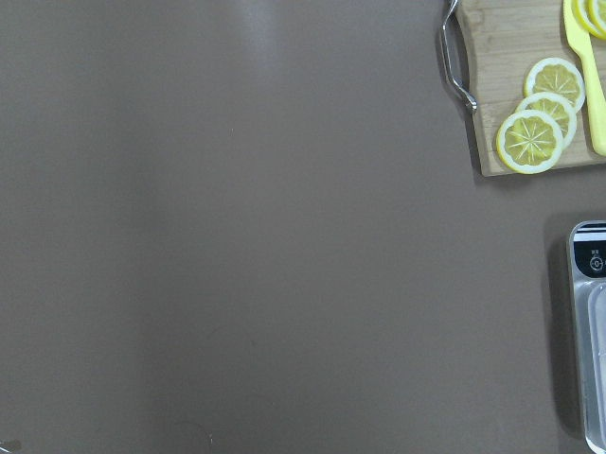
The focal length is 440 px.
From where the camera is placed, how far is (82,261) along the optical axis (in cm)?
38.1

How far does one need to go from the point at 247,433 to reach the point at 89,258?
0.668ft

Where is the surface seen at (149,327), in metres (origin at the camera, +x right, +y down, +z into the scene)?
(-0.133, 0.085, 0.380)

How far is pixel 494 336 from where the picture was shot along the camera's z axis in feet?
1.306

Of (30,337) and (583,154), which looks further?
(583,154)

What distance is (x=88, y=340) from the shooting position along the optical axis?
1.234ft

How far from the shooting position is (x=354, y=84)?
1.345ft

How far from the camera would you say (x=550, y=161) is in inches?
15.33

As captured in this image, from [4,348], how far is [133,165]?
0.190 meters

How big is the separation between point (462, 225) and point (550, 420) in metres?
0.192

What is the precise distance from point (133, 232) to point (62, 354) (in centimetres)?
11.8

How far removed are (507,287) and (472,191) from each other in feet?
0.306

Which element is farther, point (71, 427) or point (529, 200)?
point (529, 200)

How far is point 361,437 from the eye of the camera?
1.257 feet

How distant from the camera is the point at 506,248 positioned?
40.6cm

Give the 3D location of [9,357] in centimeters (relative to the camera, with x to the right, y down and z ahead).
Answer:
(-24.8, 10.8, 37.1)

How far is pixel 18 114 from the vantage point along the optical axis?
1.275ft

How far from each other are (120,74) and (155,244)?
6.22 inches

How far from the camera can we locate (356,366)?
38.8 centimetres

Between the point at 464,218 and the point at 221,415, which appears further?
the point at 464,218

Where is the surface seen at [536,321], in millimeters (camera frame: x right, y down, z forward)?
(213, 84, 401)
